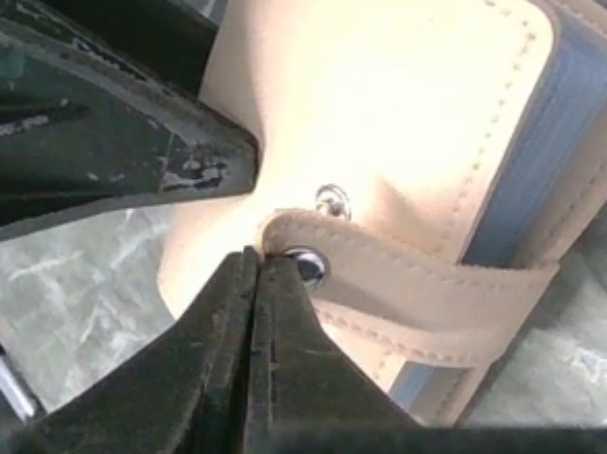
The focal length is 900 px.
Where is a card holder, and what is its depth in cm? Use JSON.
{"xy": [449, 95], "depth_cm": 13.8}
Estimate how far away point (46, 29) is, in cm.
14.9
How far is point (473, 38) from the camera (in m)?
0.132
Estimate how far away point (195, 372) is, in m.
0.093
